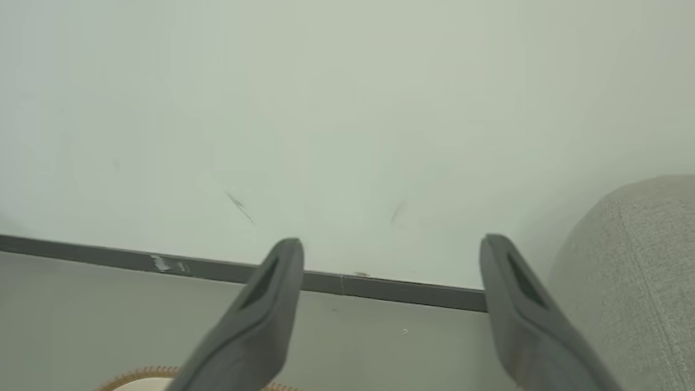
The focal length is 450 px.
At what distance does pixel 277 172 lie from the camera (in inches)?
25.92

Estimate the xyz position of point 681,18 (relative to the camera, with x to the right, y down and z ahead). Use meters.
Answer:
(0.314, -0.167, 0.417)

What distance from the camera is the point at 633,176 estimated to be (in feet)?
1.680

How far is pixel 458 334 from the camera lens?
2.205ft

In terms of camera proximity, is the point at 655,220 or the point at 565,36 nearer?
the point at 655,220

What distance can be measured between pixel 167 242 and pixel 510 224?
58.3cm

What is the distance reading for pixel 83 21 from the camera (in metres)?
0.609

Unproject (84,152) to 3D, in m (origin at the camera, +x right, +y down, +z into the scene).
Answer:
(-0.422, -0.069, 0.744)

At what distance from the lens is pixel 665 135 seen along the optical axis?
0.477 m

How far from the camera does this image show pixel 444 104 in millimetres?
532

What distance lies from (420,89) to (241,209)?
34.5 cm

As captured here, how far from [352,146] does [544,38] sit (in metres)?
0.255

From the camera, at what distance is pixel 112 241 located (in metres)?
0.857

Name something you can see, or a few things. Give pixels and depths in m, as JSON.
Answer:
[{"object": "seat", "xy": [674, 273], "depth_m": 0.284}]

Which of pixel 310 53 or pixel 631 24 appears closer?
pixel 631 24

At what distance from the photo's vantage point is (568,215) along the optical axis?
0.563 meters

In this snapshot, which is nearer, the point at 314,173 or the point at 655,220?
the point at 655,220

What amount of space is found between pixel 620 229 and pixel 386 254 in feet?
1.240
